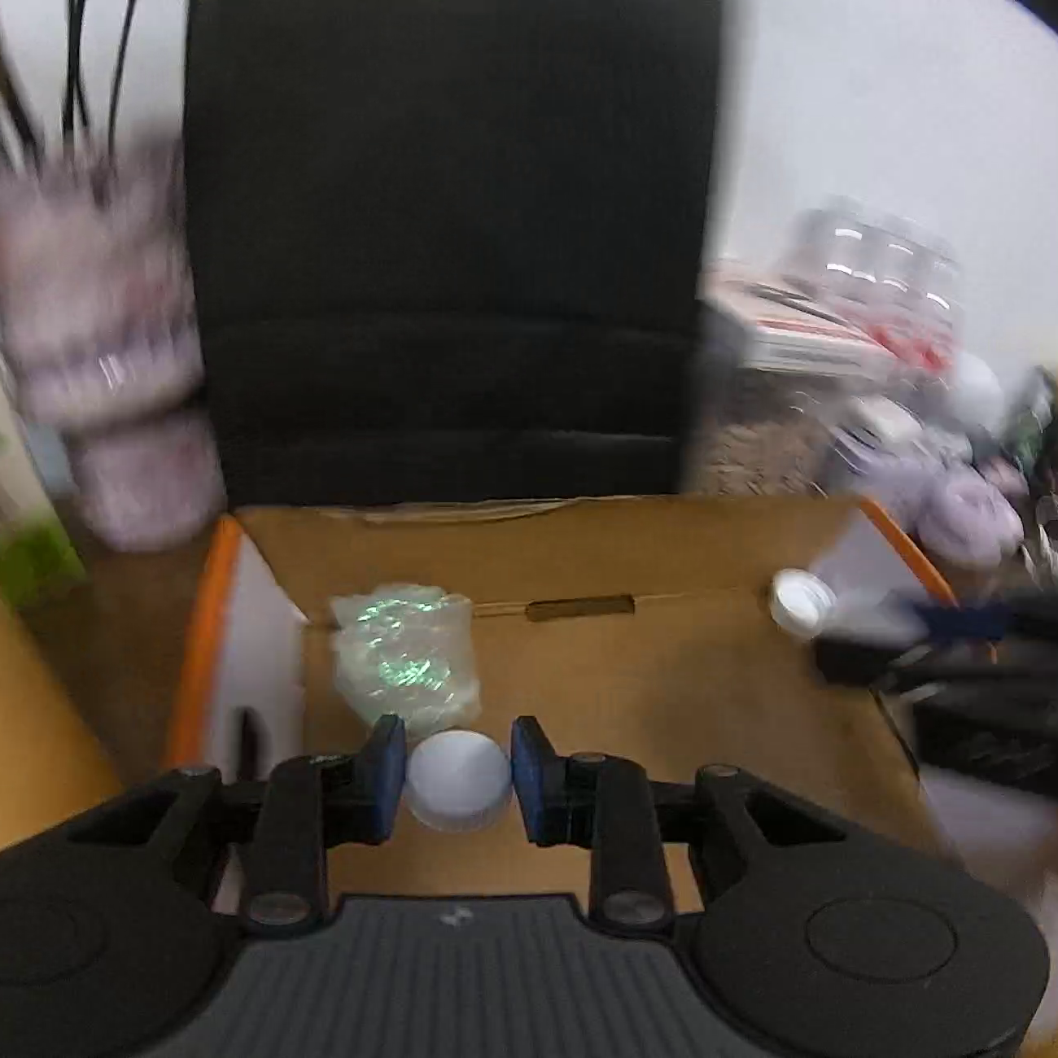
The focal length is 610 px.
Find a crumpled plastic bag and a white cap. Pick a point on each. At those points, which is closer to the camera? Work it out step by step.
Crumpled plastic bag: at (404, 660), depth ≈ 22.9 cm
White cap: at (457, 779), depth ≈ 12.9 cm
Depths: 12.9 < 22.9
Closer to the camera: white cap
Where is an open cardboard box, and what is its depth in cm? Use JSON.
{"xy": [662, 692], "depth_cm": 27.3}
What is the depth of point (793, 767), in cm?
23.9
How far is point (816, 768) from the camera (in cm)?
23.8
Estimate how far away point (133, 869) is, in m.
0.061
